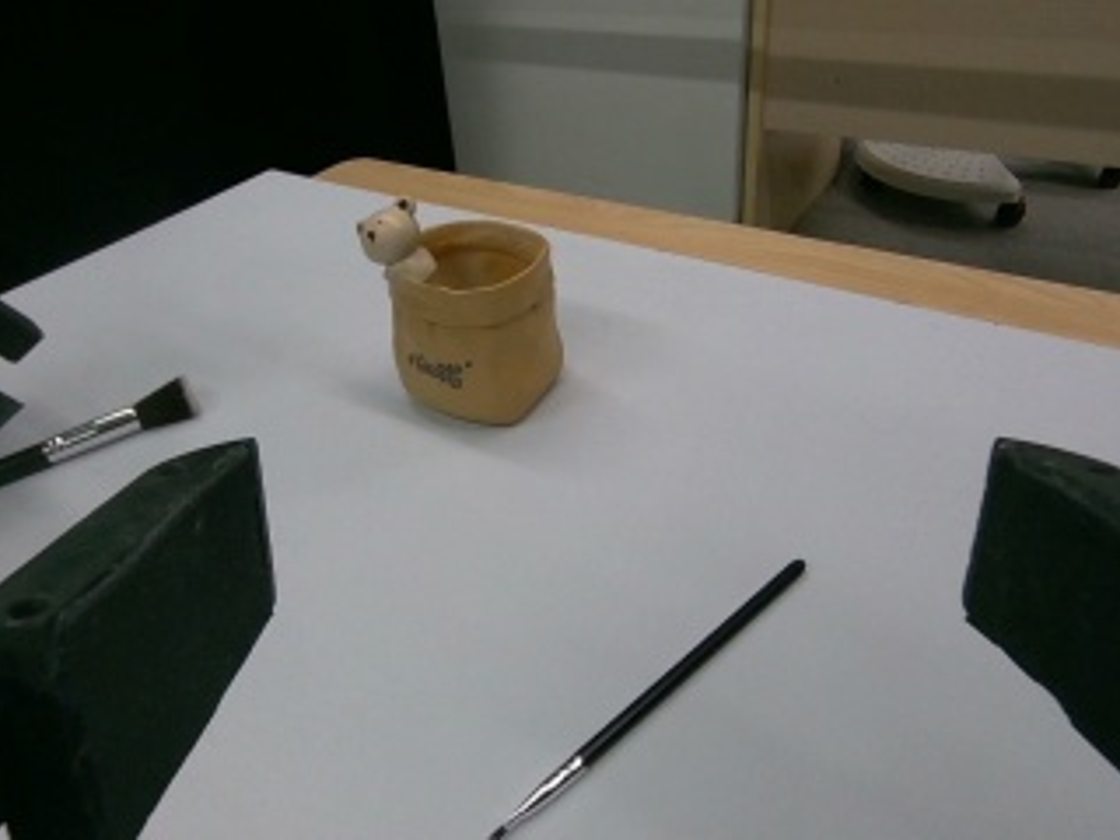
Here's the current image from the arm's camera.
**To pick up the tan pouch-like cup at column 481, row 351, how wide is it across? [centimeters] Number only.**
7.6

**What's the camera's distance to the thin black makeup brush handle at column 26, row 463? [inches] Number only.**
14.8

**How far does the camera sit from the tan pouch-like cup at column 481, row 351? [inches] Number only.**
13.6

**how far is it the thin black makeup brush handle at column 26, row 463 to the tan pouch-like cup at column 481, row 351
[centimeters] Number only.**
23.8

